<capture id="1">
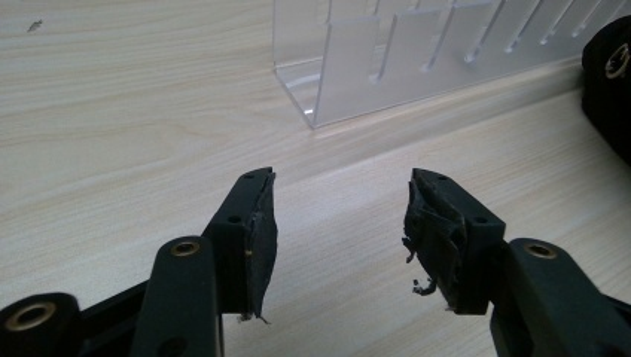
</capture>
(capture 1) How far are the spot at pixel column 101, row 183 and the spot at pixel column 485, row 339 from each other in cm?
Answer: Estimated: 19.6 cm.
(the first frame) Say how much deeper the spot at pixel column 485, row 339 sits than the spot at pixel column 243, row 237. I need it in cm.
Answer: Around 6.6 cm, I think.
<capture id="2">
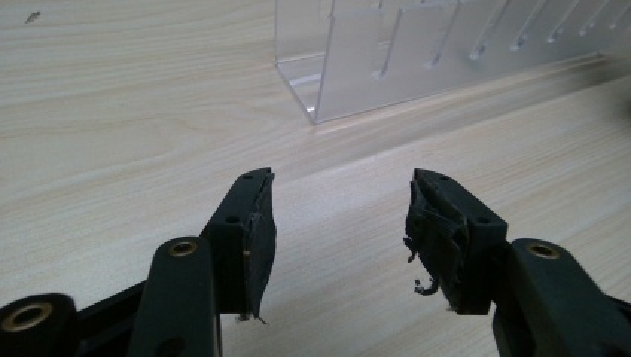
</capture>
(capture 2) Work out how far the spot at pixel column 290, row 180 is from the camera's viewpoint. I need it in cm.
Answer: About 17.2 cm from the camera.
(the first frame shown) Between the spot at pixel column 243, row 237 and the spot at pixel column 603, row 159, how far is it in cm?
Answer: roughly 25.6 cm
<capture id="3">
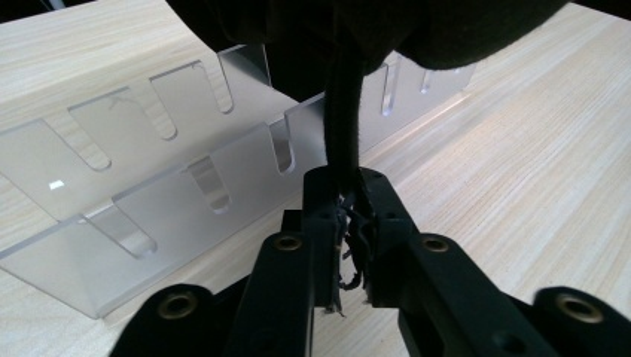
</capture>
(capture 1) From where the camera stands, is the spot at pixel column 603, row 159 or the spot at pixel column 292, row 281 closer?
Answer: The spot at pixel column 292, row 281.
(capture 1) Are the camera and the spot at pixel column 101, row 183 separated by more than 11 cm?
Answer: yes
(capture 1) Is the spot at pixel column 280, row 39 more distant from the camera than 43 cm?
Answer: no
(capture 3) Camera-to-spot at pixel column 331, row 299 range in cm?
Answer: Its depth is about 8.4 cm.
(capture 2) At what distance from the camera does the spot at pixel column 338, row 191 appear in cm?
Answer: Roughly 17.2 cm.
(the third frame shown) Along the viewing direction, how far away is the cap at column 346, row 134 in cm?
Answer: Roughly 8.8 cm from the viewpoint.
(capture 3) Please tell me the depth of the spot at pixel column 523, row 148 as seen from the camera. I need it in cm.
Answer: 23.1 cm, roughly.
